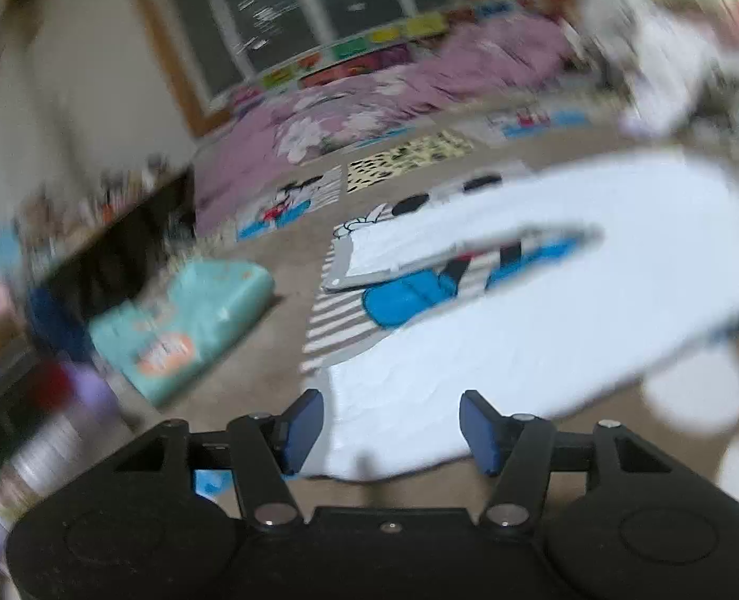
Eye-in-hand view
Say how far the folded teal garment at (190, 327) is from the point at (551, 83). around 133.6 cm
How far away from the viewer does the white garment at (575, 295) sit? around 24.3 cm
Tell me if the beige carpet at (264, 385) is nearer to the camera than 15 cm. no
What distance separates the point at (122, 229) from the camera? around 177.4 cm
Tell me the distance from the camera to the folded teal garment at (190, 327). around 38.5 cm
